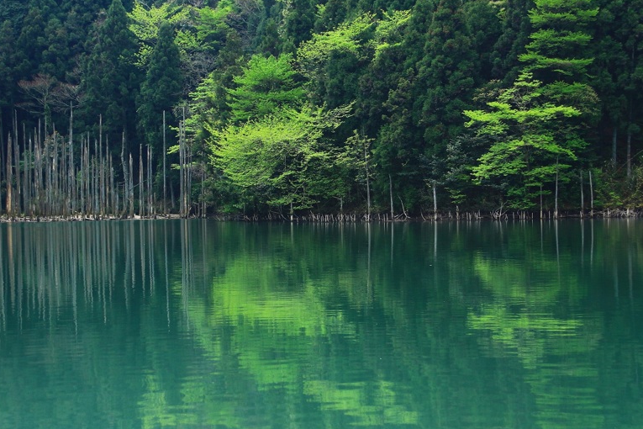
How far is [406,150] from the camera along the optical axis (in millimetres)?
35033

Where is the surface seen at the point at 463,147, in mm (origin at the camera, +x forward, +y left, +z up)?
(34303, -5522, 2599)

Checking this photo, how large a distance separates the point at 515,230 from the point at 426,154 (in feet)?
28.4

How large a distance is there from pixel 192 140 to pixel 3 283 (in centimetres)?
3588

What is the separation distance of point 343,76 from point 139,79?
23.1 m

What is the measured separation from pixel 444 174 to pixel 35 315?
25.1 metres

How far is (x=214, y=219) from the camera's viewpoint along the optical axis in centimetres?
4675

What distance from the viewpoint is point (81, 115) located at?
56936 millimetres

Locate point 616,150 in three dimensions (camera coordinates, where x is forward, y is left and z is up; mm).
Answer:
(34274, -11389, 2449)

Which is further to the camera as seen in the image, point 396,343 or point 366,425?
point 396,343

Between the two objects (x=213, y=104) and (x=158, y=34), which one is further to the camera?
(x=158, y=34)

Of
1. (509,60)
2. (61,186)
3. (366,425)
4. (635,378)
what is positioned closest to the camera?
(366,425)

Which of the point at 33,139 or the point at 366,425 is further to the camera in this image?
the point at 33,139

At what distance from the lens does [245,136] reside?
39508 millimetres

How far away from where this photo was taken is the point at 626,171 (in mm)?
33771

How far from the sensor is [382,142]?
117 ft

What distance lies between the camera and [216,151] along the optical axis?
41133 millimetres

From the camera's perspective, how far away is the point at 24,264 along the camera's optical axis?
17429 millimetres

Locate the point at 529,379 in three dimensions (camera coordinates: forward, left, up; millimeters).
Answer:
(6859, -1616, -1287)

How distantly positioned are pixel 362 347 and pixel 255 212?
110ft

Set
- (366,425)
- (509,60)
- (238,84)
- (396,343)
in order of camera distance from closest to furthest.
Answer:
(366,425) < (396,343) < (509,60) < (238,84)

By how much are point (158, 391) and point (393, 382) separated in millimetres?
1839

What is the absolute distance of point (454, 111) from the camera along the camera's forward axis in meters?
34.1
